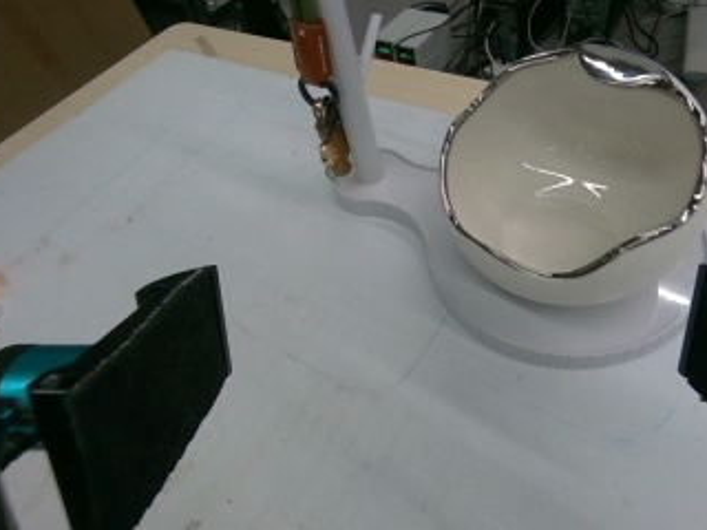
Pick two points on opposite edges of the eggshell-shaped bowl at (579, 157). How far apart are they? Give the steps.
Physical size ≈ 13.0 cm
Edge pixels: (578, 49), (578, 303)
Size in pixels = 303 - 49 = 254 px
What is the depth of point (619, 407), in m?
0.246
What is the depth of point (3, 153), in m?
0.518
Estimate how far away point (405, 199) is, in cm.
33.7
